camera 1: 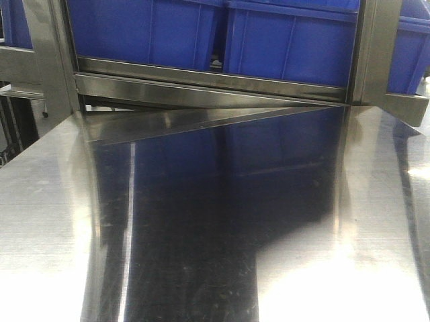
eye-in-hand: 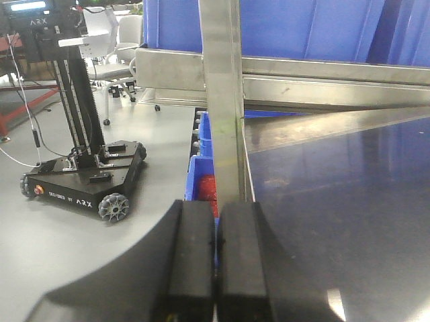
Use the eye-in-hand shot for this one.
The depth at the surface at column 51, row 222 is one hundred sixty centimetres.
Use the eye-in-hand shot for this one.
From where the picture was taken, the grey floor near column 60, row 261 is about one hundred thirty-five centimetres away.
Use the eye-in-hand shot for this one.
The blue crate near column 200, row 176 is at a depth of one hundred twenty-six centimetres.
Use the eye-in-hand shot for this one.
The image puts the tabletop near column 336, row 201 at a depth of thirty-six centimetres.
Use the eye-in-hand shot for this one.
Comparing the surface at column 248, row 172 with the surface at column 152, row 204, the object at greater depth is the surface at column 152, row 204.
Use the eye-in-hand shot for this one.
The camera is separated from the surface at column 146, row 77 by sixty-two centimetres.
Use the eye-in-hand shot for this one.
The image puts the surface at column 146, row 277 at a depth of seven centimetres.
